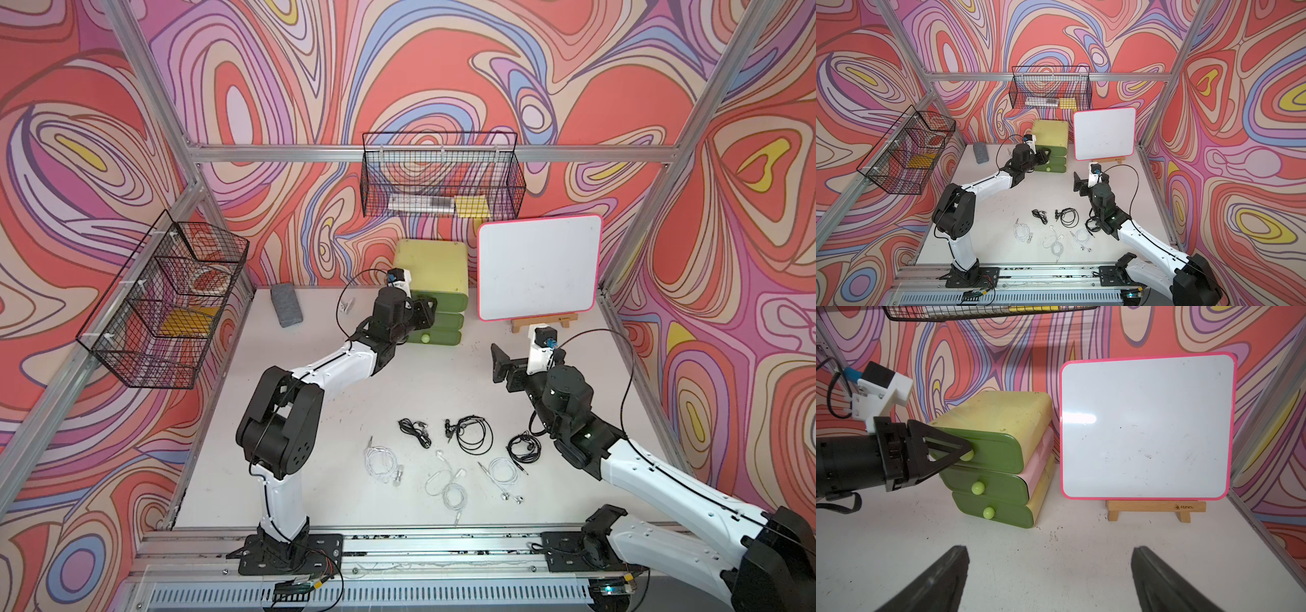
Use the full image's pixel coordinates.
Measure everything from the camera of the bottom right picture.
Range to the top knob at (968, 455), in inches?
11.3 in.

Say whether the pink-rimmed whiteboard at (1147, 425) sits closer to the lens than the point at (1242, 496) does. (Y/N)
Y.

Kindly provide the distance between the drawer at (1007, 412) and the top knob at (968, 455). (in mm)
101 mm.

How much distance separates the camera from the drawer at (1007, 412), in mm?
322 mm.

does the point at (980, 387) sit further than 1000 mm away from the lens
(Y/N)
N.

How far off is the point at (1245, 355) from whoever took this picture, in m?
0.382 m.

